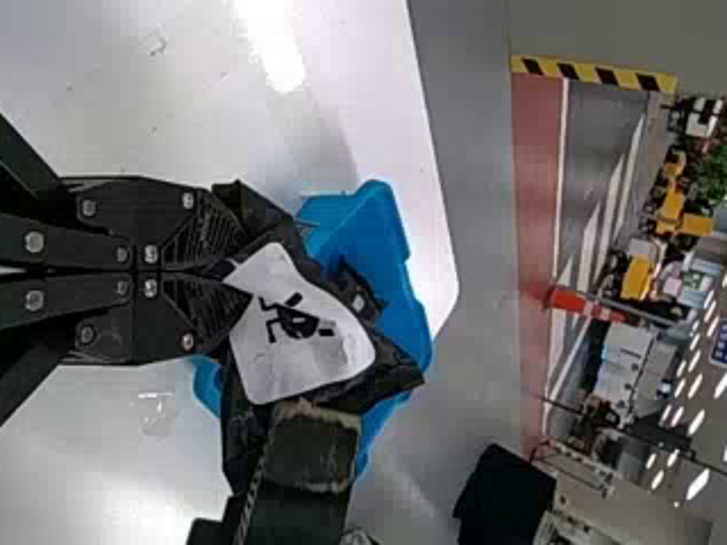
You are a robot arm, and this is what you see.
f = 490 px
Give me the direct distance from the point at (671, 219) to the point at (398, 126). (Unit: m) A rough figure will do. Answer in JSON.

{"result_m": 9.3}

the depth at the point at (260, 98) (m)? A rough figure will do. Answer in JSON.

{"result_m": 0.4}

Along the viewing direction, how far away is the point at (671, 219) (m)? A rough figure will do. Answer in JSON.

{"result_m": 8.2}

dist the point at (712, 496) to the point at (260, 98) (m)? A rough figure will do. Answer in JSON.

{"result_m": 6.5}

